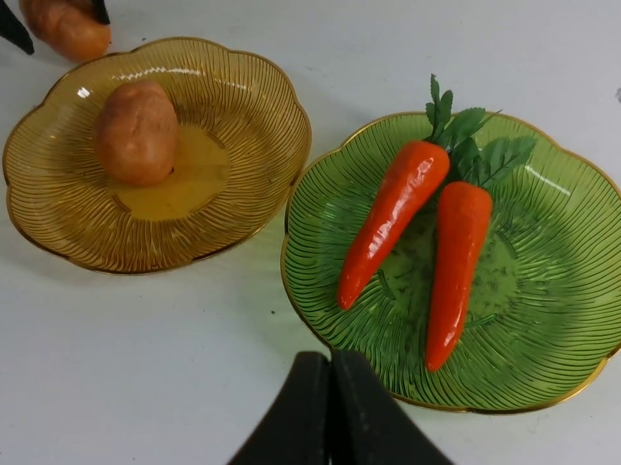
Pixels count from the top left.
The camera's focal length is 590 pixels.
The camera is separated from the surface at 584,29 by 62 cm.
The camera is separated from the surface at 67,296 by 46 cm.
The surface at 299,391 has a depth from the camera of 10 cm.
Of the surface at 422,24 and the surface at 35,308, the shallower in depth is the surface at 35,308.
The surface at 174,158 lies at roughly 52 cm from the camera.
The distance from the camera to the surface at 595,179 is 46 cm.
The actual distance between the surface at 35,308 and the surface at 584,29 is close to 59 cm.
